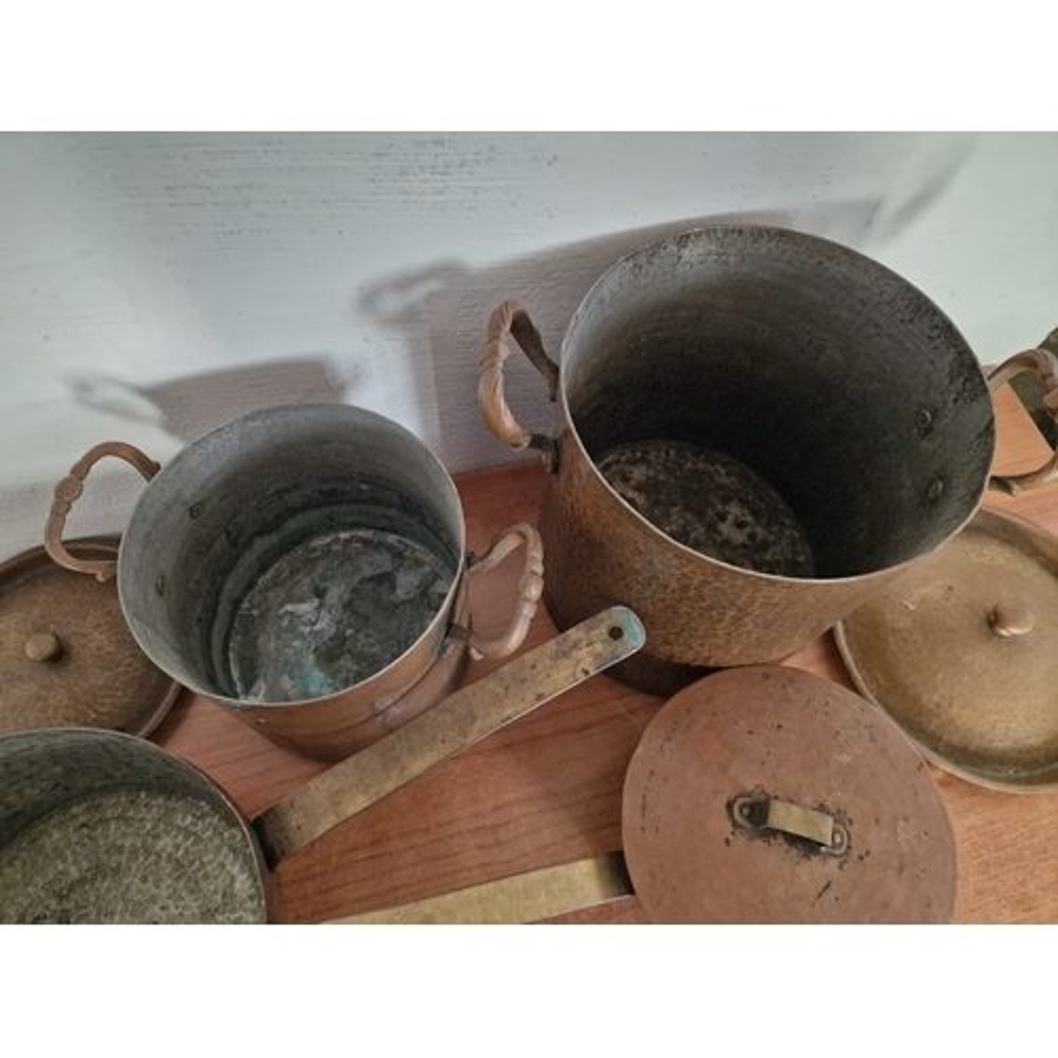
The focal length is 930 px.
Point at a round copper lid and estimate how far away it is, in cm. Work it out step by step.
Location: (783, 811)
Opposite edges: (627, 777), (953, 849)
Apparent span = √((953 − 627)² + (849 − 777)²) = 334 px
True span ≈ 16.2 cm
Distance = focal length × true span ÷ apparent span = 930 × 16.2 ÷ 334 = 45.1 cm
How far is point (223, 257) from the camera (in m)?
0.42
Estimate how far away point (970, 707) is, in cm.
50.7
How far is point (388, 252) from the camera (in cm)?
44.0
